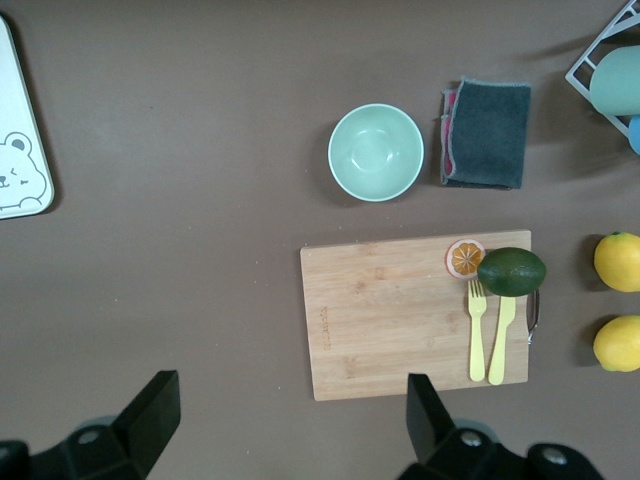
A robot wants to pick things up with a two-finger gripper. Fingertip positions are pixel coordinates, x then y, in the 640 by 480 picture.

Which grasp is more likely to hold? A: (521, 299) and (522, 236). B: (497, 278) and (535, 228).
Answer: A

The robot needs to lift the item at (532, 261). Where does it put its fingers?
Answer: [[506, 240], [510, 298]]

